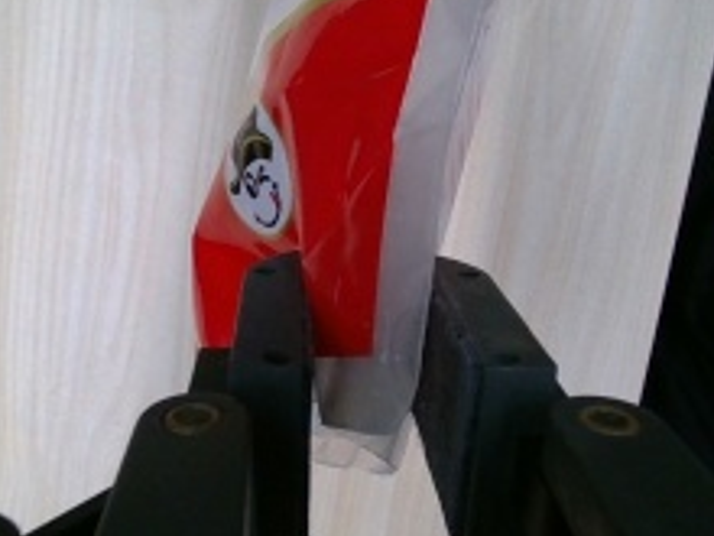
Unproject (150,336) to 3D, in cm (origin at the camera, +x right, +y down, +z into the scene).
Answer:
(-10.5, 3.5, 35.2)

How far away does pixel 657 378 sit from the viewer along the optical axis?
0.42 meters

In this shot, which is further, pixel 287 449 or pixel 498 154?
pixel 498 154

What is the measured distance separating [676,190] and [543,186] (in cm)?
6.0

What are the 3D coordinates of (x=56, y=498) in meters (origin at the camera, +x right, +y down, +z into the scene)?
(-0.160, 0.122, 0.358)

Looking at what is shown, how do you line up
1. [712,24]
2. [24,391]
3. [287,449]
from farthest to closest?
[24,391]
[712,24]
[287,449]

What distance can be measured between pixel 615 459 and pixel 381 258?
0.04 meters

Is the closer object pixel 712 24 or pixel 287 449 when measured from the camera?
pixel 287 449

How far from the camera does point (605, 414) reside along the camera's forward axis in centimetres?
7.9

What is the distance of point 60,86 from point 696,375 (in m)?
0.38

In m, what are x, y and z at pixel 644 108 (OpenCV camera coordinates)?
(0.130, -0.072, 0.335)

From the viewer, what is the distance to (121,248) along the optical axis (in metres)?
0.35

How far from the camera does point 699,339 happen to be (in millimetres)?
417

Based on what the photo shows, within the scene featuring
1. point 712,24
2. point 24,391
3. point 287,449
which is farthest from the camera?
point 24,391

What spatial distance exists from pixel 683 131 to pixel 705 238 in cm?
10.3

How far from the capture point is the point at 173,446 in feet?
0.23

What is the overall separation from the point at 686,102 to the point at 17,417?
363mm

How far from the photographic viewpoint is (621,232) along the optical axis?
0.34 m

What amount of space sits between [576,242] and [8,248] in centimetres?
28.3

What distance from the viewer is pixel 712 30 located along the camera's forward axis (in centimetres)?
33.2

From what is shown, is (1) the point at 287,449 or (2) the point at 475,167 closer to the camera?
(1) the point at 287,449

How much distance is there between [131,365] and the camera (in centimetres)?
35.3

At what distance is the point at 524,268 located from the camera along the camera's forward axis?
34.1cm
